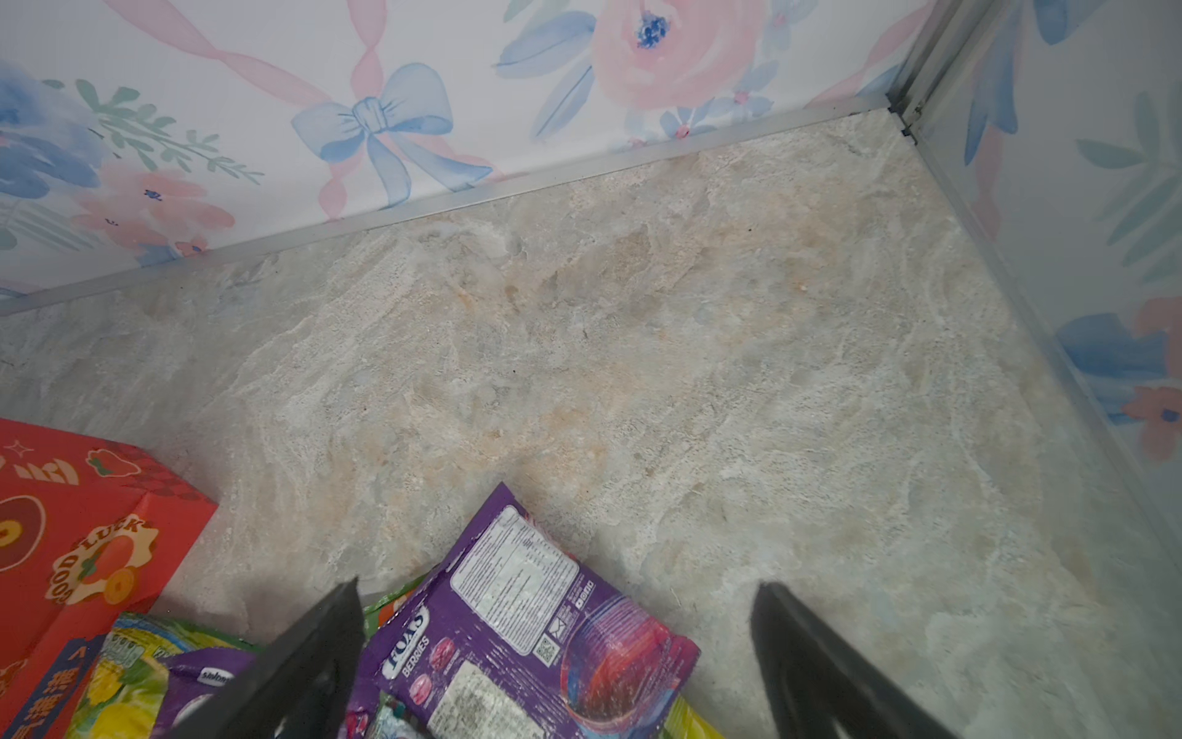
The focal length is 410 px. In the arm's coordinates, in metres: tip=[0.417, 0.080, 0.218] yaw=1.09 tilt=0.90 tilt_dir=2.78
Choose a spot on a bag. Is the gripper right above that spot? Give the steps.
Bag: at (104, 519)
Where the gripper would land: (601, 584)
Gap right in the picture ≈ -0.328 m
Gap up in the picture ≈ 0.039 m
Picture right, in the arm's axes = (cos(yaw), sin(yaw)) = (cos(1.09), sin(1.09)) = (0.462, 0.887)
Picture up, in the arm's axes = (-sin(yaw), cos(yaw)) = (-0.887, 0.462)
Move = gap right × picture right + gap up × picture up = -0.328 × (0.462, 0.887) + 0.039 × (-0.887, 0.462) = (-0.186, -0.273) m
Target = tip + move = (0.417, 0.080) + (-0.186, -0.273) = (0.231, -0.193) m
Length of the move = √((-0.186)² + (-0.273)²) = 0.330 m
Lined up (within 0.02 m)? 0.330 ≥ 0.02, so no
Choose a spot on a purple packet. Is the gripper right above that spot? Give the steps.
Purple packet: at (514, 650)
Where the gripper would land: (601, 584)
Gap right in the picture ≈ -0.052 m
Gap up in the picture ≈ -0.033 m
Picture right, in the arm's axes = (cos(yaw), sin(yaw)) = (cos(1.09), sin(1.09)) = (0.462, 0.887)
Picture up, in the arm's axes = (-sin(yaw), cos(yaw)) = (-0.887, 0.462)
Move = gap right × picture right + gap up × picture up = -0.052 × (0.462, 0.887) + (-0.033) × (-0.887, 0.462) = (0.005, -0.061) m
Target = tip + move = (0.417, 0.080) + (0.005, -0.061) = (0.422, 0.019) m
Length of the move = √(0.005² + (-0.061)²) = 0.061 m
Lined up (within 0.02 m)? 0.061 ≥ 0.02, so no
